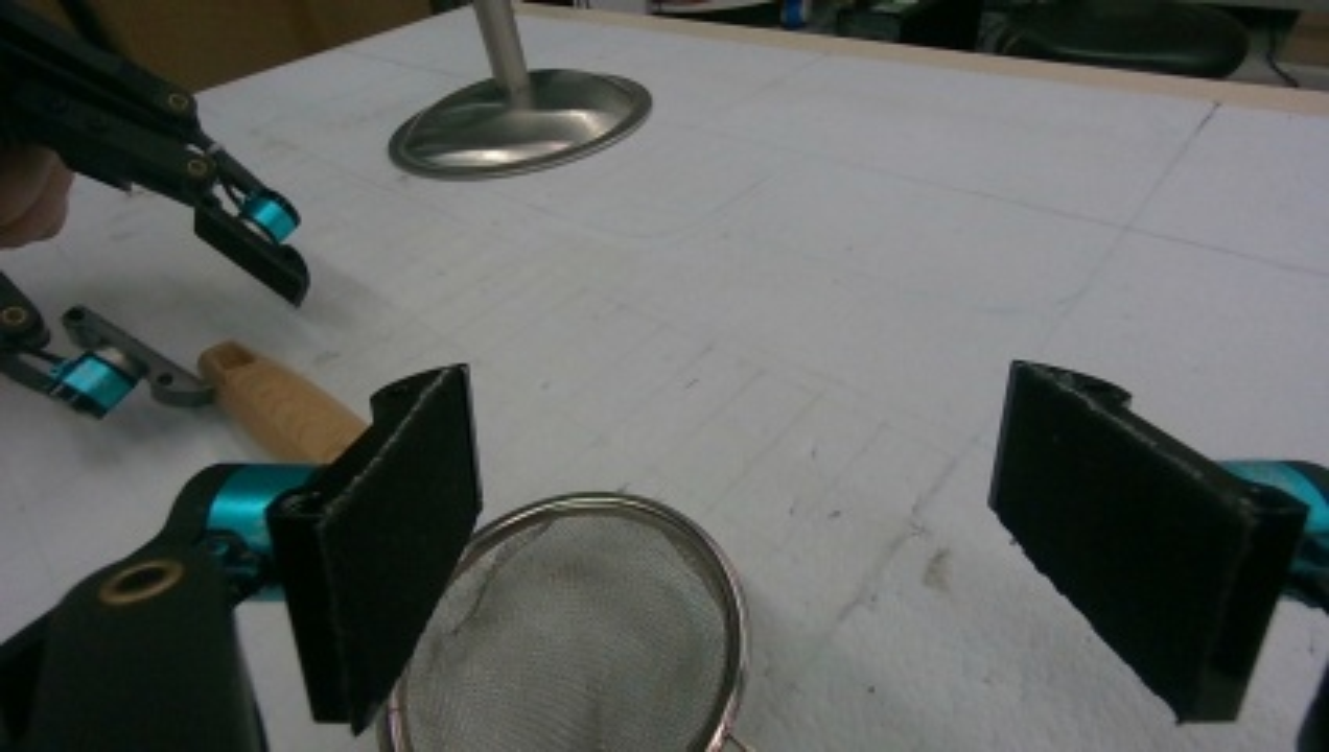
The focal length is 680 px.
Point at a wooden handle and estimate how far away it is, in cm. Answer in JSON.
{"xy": [296, 421], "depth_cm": 18.2}
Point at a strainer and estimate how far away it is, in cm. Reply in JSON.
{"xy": [578, 656], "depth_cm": 14.2}
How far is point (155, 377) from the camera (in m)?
0.195
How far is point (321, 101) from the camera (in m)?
0.462
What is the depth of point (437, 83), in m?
0.465
